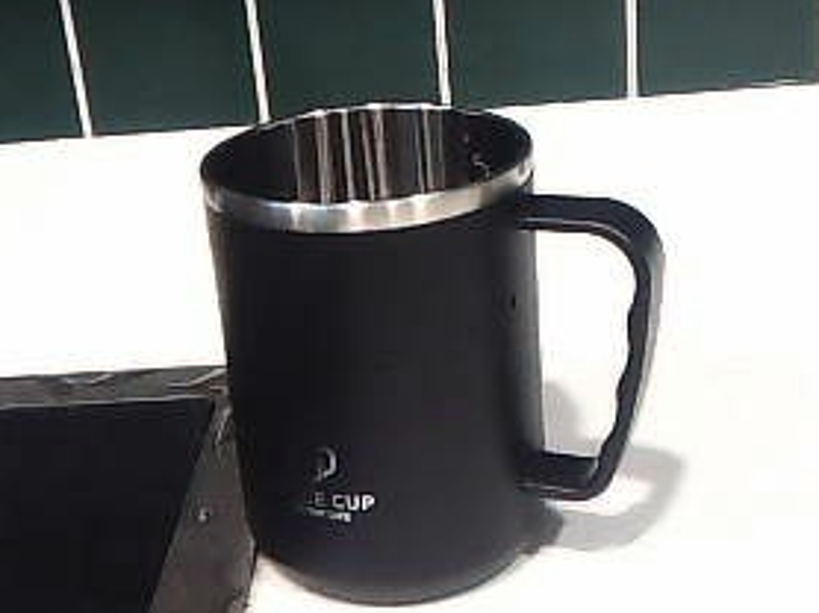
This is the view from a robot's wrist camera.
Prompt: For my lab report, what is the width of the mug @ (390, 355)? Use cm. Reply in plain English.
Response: A gripper closing on the mug @ (390, 355) needs an opening of about 10.7 cm.

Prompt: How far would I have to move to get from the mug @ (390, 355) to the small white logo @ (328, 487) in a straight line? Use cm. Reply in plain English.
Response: From the mug @ (390, 355) to the small white logo @ (328, 487) it is 3.9 cm.

